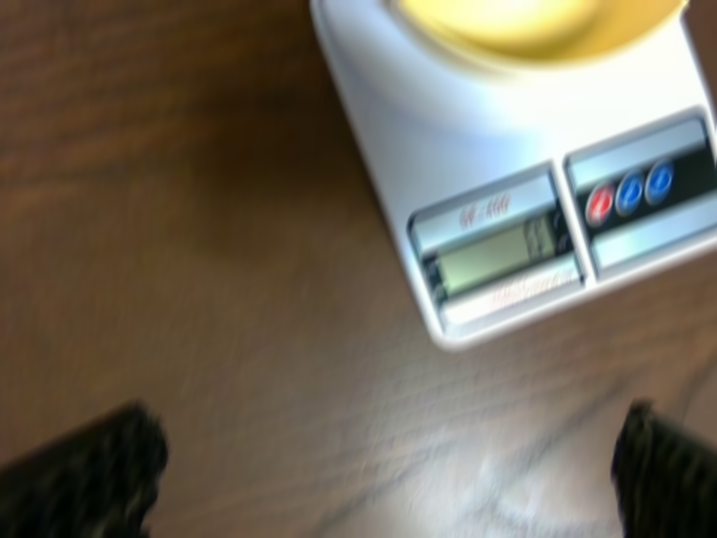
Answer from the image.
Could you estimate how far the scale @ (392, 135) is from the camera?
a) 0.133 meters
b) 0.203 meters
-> b
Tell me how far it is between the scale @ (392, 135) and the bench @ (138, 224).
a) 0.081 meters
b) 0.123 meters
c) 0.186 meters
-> b
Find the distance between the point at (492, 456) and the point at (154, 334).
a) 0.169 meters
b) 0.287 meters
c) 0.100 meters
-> a
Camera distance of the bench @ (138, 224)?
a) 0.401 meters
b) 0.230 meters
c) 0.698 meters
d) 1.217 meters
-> b
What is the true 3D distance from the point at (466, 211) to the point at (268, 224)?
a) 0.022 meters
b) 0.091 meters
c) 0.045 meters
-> b
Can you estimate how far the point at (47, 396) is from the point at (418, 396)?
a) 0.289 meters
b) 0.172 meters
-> b
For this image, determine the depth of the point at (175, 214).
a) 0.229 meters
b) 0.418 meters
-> a
